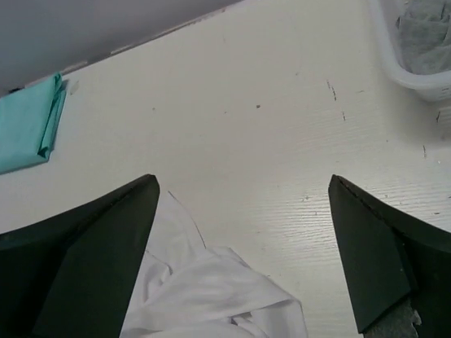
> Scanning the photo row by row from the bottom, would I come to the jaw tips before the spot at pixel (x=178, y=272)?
no
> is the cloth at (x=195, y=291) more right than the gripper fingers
no
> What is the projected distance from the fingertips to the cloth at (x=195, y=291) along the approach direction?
about 0.029 m
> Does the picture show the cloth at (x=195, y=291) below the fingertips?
yes
